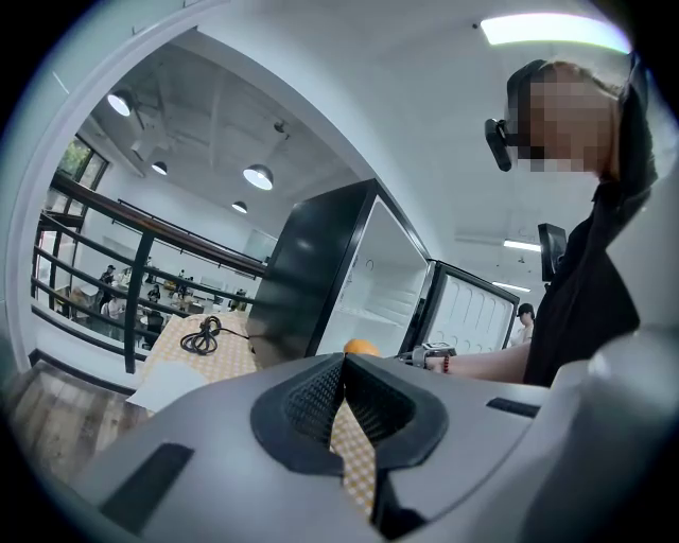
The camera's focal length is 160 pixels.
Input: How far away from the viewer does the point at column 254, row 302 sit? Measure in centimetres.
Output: 49.8 cm.
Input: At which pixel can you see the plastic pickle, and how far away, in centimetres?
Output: Not in this picture.
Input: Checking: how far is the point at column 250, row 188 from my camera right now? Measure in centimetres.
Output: 400.0 cm.
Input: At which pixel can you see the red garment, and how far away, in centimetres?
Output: No red garment in view.
